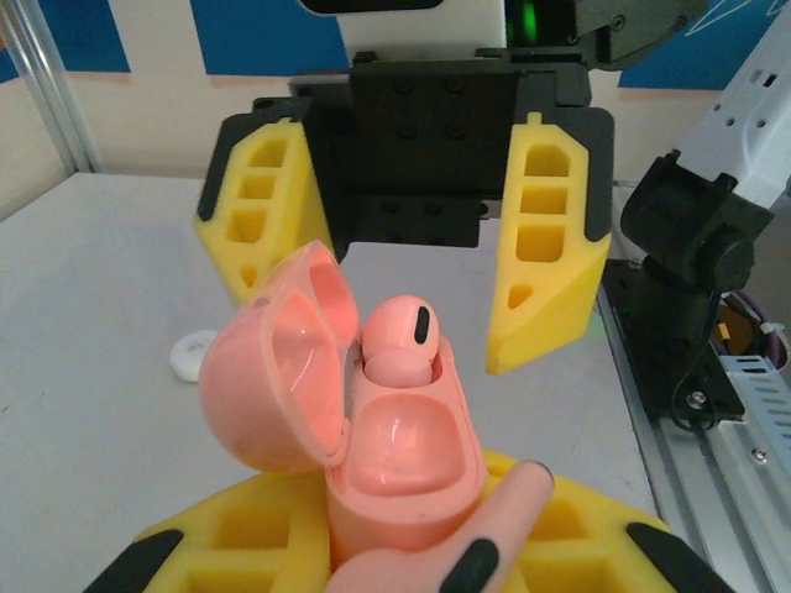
- Which way would a fan aimed from the lid at the seated earbud @ <402, 330> push the air, right or left as seen by the camera?
- Right
- If the seated earbud @ <402, 330> is to end up where the lid is now, must it go right or left in the camera view?
- Left
- A rope from the camera is just long enough to reach the lid. Would it reach the seated earbud @ <402, 330> too?
- No
- In a depth map from this camera where larger values mean farther, would the lid have a larger value than the seated earbud @ <402, 330>?
- No
